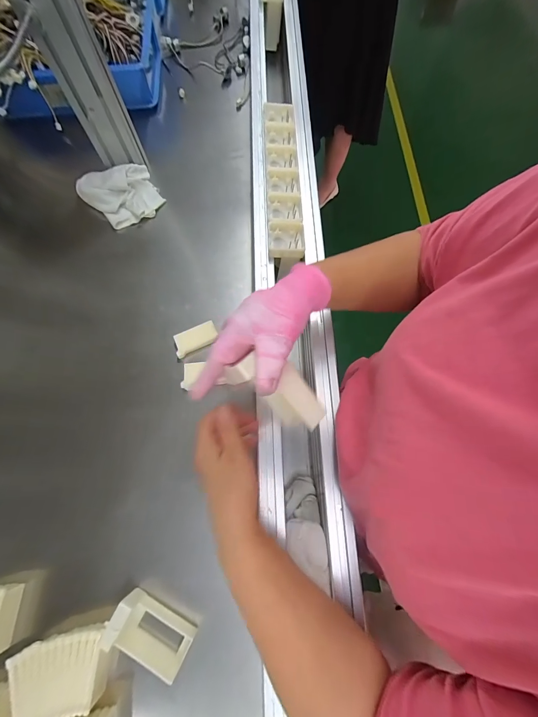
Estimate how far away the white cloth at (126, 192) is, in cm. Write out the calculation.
Opposite edges: (80, 198), (148, 172)
True span ≈ 14.9 cm
Apparent span = √((148 - 80)² + (198 - 172)²) = 73 px
Focal length ≈ 310 px
Distance from the camera = focal length · true span / apparent span = 310 · 14.9 / 73 = 63.3 cm
